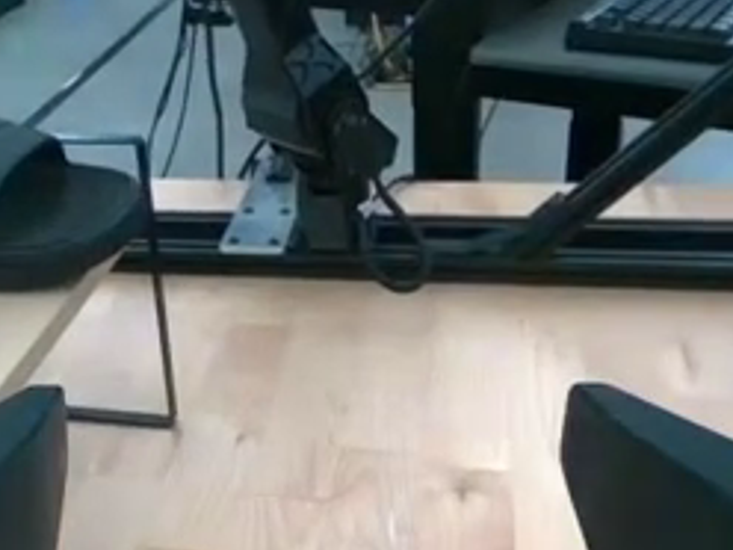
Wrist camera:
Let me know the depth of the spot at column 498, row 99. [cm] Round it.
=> 107 centimeters
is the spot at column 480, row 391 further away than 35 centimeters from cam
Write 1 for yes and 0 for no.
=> 1
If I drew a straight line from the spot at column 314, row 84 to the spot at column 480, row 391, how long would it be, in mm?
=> 232 millimeters
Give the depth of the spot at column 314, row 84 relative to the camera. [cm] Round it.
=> 65 centimeters
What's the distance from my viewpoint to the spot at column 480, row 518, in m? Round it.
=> 0.51 meters
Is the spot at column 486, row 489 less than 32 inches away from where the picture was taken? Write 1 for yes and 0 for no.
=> 1
